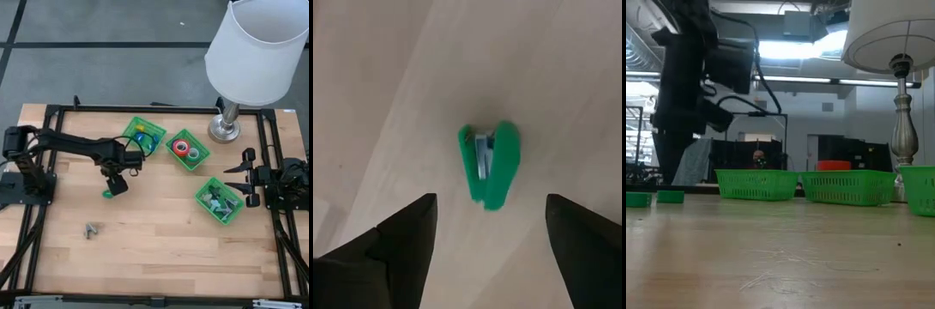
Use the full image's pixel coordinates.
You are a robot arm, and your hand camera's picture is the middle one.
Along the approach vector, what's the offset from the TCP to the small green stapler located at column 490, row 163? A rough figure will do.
around 3cm
